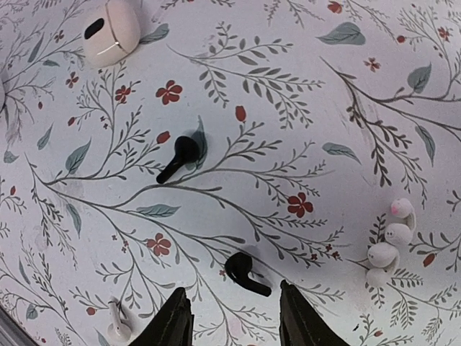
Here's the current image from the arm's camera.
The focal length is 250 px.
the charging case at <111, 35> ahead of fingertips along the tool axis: 95 millimetres
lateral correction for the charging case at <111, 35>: Left
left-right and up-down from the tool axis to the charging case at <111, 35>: Left by 80 millimetres / up by 112 millimetres
